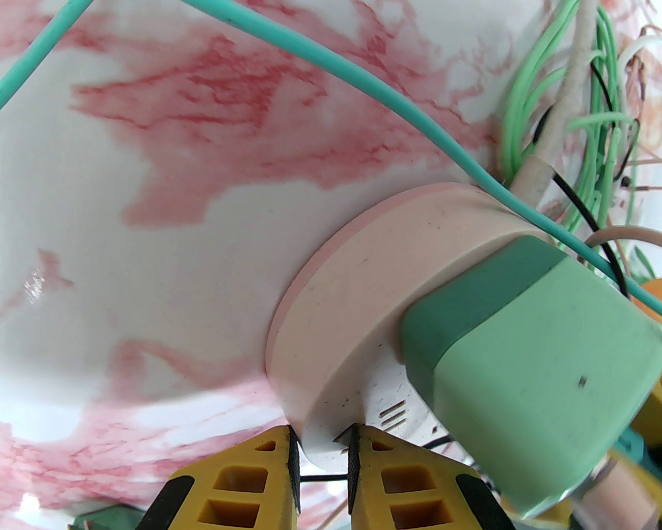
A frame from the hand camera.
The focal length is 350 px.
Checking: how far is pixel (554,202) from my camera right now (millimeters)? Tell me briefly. The distance between the lens and pixel (554,202) is 146 mm.
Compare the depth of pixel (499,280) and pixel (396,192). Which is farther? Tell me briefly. Out of pixel (499,280) and pixel (396,192), the one further from the camera is pixel (396,192).
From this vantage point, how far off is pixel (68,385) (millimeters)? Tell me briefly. The distance between the lens and pixel (68,385) is 67 mm.
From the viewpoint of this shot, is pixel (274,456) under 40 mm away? No.
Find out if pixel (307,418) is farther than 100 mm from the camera No.
